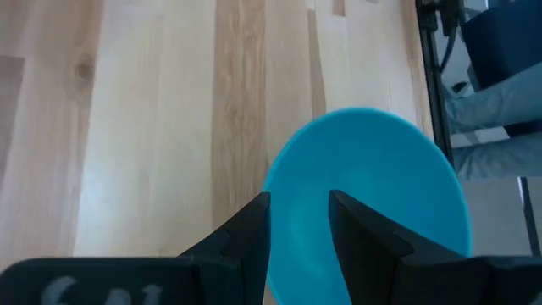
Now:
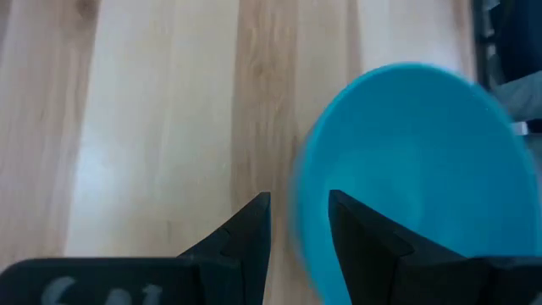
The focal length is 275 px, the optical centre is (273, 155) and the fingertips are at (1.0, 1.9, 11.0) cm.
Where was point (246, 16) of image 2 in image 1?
[220, 66]
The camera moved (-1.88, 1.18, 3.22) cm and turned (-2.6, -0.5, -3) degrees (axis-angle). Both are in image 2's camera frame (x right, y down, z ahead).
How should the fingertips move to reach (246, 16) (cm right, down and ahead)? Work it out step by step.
In image 1: (220, 66)
Lens distortion: small
With the camera's turn undone = (220, 66) rotated by (2.6, 0.5, 3) degrees = (227, 50)
Shift in y = 50 - 16 = 34 px
Pixels from centre = 50 - 155 = -105 px
Depth = (focal length * move down - pixels from centre * move ahead) / shift = (275 * 1.18 - (-105) * 3.22) / 34 = (324.5 - (-338.1)) / 34 = 662.6 / 34 = 19.5 cm
Right of the camera = (x - centre x) * depth / focal length = (246 - 273) * 19.5 / 275 = -1.9 cm
Down from the camera = (y - centre y) * depth / focal length = (16 - 155) * 19.5 / 275 = -9.9 cm
From the fingertips = (right, down, depth) - fingertips = (-1.9, -9.9, 19.5) - (1.0, 1.9, 11.0) = (-2.9, -11.8, 8.5) cm
Between the fingers? no
